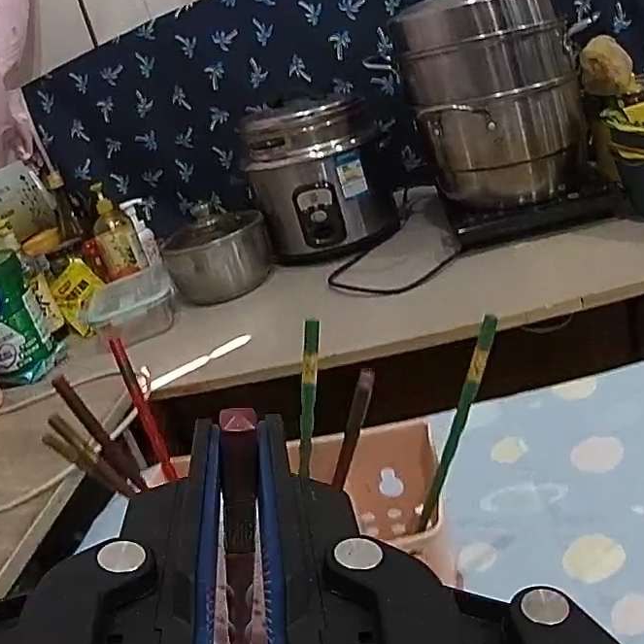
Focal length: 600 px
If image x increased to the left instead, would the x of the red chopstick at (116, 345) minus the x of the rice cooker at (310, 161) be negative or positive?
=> Positive.
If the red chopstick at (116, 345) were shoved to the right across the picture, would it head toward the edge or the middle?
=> The middle.
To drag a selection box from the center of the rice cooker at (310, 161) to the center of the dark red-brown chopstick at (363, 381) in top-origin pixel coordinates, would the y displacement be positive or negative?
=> Positive.
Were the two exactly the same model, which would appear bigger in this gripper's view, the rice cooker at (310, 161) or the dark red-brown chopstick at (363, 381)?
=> The dark red-brown chopstick.
